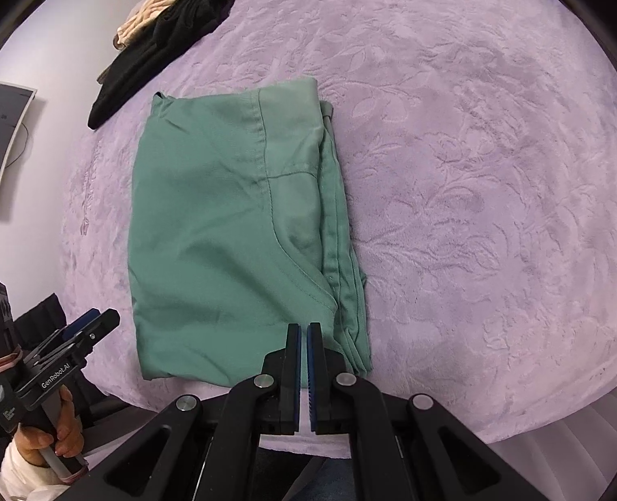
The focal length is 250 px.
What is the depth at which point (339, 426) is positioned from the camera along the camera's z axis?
0.061 meters

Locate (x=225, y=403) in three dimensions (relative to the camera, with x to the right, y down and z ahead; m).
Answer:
(-0.024, 0.044, 0.060)

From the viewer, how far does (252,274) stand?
0.175m

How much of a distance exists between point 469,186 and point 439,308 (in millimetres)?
104

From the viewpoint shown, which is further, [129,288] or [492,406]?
[129,288]

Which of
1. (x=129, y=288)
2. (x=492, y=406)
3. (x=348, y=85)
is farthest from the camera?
(x=129, y=288)

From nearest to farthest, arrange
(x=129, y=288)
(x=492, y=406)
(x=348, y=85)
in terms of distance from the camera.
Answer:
1. (x=492, y=406)
2. (x=348, y=85)
3. (x=129, y=288)

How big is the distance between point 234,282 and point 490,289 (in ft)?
0.666

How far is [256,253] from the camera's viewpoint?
177 mm

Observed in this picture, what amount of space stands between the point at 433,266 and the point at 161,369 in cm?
26.0

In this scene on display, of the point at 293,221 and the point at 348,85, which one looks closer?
the point at 293,221

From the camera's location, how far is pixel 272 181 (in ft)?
0.658

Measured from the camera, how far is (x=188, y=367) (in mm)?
189

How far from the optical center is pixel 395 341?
0.178 metres

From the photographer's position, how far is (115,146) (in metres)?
0.343

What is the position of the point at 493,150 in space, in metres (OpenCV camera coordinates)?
(0.168, -0.094, 0.168)

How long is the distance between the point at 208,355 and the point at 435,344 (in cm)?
18.6

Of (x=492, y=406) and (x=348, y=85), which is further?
(x=348, y=85)

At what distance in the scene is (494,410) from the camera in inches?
5.28

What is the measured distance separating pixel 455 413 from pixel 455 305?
0.094 metres

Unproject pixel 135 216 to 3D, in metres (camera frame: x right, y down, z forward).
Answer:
(-0.182, -0.040, 0.218)

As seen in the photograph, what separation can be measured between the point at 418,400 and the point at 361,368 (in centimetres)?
11.1

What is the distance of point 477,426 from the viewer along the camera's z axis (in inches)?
5.41
